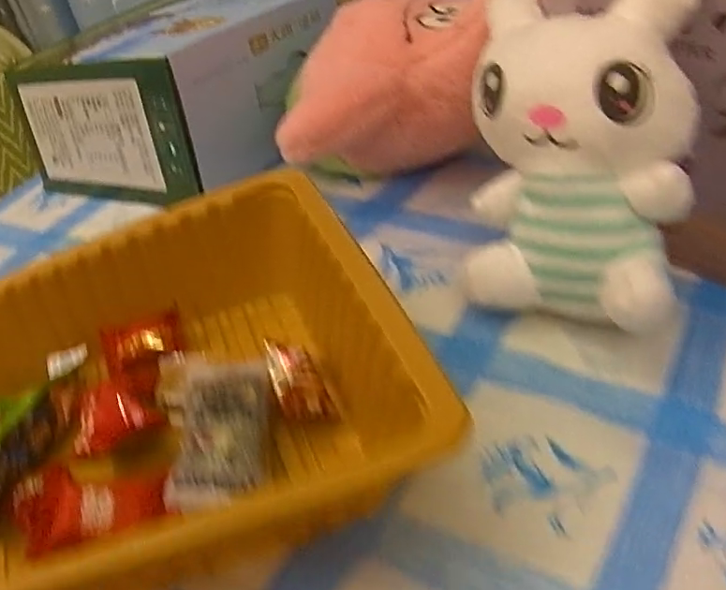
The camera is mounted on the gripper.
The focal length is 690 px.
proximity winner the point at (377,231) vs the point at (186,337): the point at (186,337)
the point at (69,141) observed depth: 54.5 cm
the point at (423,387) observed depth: 25.2 cm
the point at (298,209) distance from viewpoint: 37.0 cm
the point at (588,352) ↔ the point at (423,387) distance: 13.7 cm
